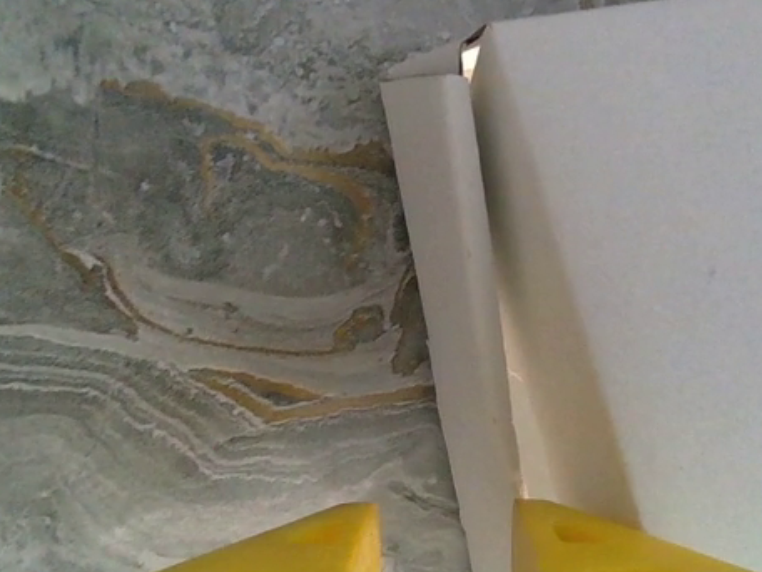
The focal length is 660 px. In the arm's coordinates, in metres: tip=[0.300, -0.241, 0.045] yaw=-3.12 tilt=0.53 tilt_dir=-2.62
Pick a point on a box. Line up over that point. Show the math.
Box: pixel (684, 206)
Where the gripper would land: (367, 454)
Gap right in the image: about 0.028 m
Gap up in the image: about 0.046 m
Image right, in the arm's axes = (cos(yaw), sin(yaw)) = (cos(-3.12), sin(-3.12)) = (-1.000, -0.022)
Image up, in the arm's axes = (-sin(yaw), cos(yaw)) = (0.022, -1.000)
Move = gap right * image right + gap up * image up = 0.028 * (-1.000, -0.022) + 0.046 * (0.022, -1.000) = (-0.027, -0.047) m
New position = tip + move = (0.300, -0.241) + (-0.027, -0.047) = (0.273, -0.288) m
Distance to move = sqrt((-0.027)^2 + (-0.047)^2) = 0.054 m
Lined up before moving (within 0.02 m)? 0.054 >= 0.02, so no
